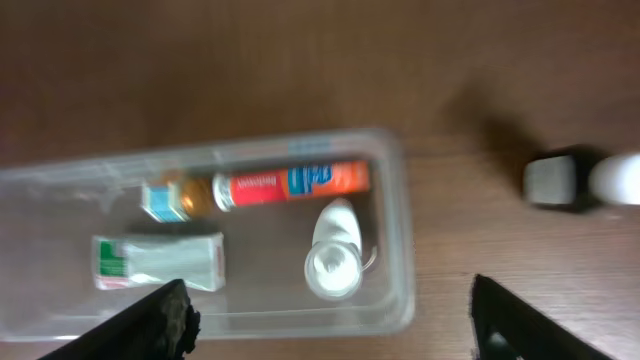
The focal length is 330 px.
If the white cap at 614,179 tows the white bottle at 334,258 behind it, which way is the pair heading in the image, left or right? -> Right.
Which way would a fan aimed from the white cap at 614,179 at the white bottle at 334,258 push the air, right or left as seen by the camera? -> Left.
